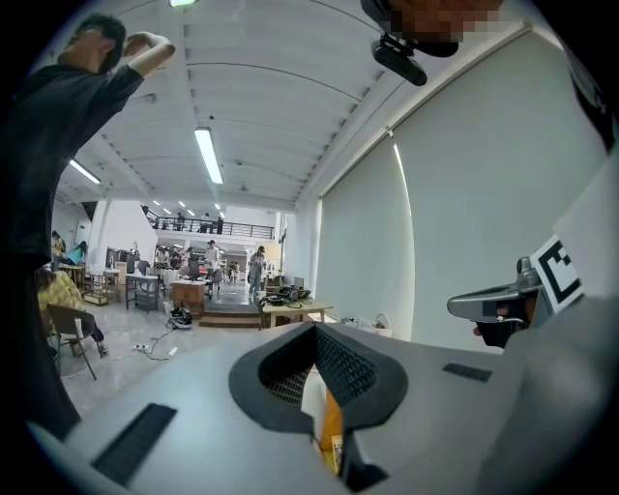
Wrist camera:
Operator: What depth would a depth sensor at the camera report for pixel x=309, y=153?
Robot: Approximately 192 centimeters
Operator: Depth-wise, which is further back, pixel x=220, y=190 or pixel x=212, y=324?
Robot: Pixel x=220, y=190
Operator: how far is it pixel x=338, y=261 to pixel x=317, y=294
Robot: Approximately 79 centimeters
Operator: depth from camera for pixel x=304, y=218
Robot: Approximately 294 centimeters
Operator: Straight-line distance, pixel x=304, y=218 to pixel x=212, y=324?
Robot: Approximately 267 centimeters
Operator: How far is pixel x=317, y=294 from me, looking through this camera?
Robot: Approximately 243 centimeters
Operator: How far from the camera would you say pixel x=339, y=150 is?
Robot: Approximately 166 centimeters
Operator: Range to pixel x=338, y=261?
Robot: Approximately 198 centimeters
